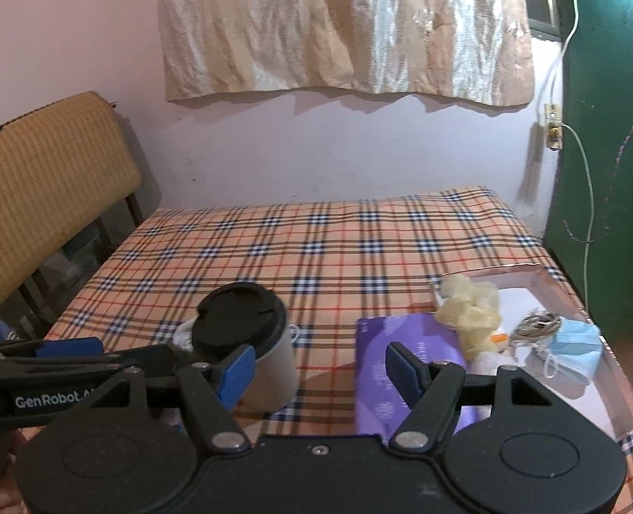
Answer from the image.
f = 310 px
The pleated light blue face mask near (x=574, y=348) from the crumpled pale yellow plastic glove near (x=469, y=311), distance? Roughly is fine. around 16 cm
checking depth order, the crumpled pale yellow plastic glove near (x=469, y=311) or the spot at pixel (x=400, y=107) nearer the camera? the crumpled pale yellow plastic glove near (x=469, y=311)
What is the distance between the camera and the pleated light blue face mask near (x=574, y=348)? Roughly is fine. around 25 cm
Determine whether the spot at pixel (x=325, y=119) or the spot at pixel (x=128, y=451) is closer to the camera. the spot at pixel (x=128, y=451)
depth from camera for the spot at pixel (x=263, y=329)
Roughly is fine. around 23 cm
What's the depth to the spot at pixel (x=91, y=109)? Roughly is fine. around 79 cm
How long would a straight line from the spot at pixel (x=400, y=107) to the spot at pixel (x=128, y=451) be? Roughly is fine. around 109 cm
